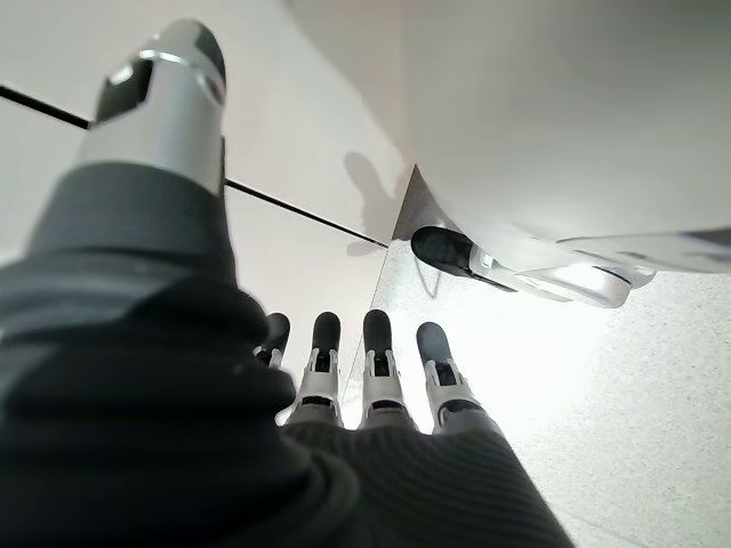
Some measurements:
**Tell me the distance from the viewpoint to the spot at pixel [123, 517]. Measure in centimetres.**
4 centimetres

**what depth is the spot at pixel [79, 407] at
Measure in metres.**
0.04 metres

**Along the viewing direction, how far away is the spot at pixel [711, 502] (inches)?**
18 inches

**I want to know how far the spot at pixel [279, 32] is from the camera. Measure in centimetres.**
18 centimetres

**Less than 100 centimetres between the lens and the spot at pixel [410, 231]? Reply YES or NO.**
YES

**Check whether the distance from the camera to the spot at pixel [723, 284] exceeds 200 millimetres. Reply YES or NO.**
YES

